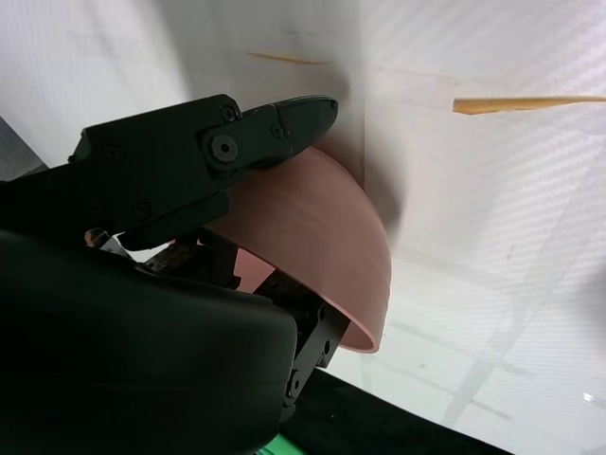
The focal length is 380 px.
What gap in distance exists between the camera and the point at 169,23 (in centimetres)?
16.1

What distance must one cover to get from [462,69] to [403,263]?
0.115m

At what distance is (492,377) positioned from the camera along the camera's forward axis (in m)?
0.255

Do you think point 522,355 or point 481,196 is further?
point 522,355

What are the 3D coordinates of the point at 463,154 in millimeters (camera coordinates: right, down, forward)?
(58, -28, 137)

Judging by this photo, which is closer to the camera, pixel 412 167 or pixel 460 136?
pixel 460 136

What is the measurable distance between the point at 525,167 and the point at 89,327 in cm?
13.7

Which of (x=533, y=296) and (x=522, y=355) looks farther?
(x=522, y=355)

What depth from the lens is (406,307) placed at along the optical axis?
23.9 centimetres

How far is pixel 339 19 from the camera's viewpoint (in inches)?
4.77

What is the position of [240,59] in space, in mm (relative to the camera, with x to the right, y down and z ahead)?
(-27, -71, 154)

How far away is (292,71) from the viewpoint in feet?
0.491

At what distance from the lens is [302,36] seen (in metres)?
0.132

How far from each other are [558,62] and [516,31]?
0.049 feet

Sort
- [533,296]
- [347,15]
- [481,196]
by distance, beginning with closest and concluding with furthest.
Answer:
[347,15]
[481,196]
[533,296]

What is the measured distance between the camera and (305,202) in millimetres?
115

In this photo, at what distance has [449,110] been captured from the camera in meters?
0.128

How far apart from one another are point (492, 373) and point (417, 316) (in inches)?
2.69

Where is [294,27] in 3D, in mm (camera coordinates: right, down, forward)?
(-4, -71, 131)

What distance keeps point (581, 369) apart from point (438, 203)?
0.133m

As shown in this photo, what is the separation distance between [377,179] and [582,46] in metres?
0.087

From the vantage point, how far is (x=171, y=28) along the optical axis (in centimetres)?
16.3

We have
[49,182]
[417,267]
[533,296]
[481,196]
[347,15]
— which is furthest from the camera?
[417,267]
